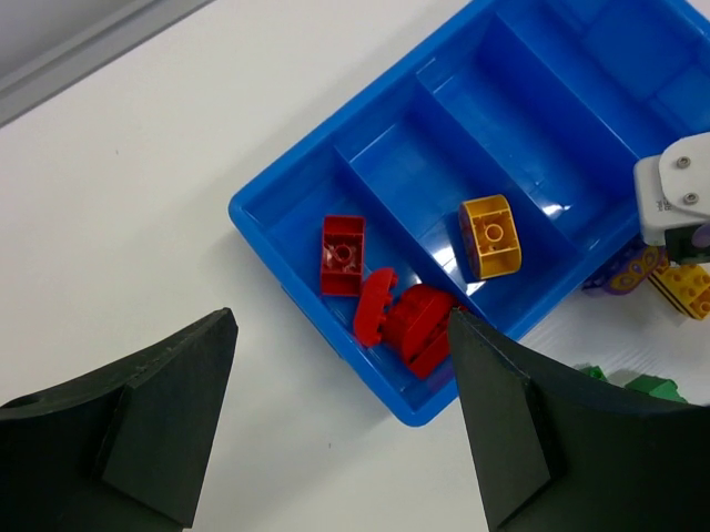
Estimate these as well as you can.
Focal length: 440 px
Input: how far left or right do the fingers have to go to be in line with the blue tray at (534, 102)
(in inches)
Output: 6.1 in to the right
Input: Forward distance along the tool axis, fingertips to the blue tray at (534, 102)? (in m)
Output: 0.256 m
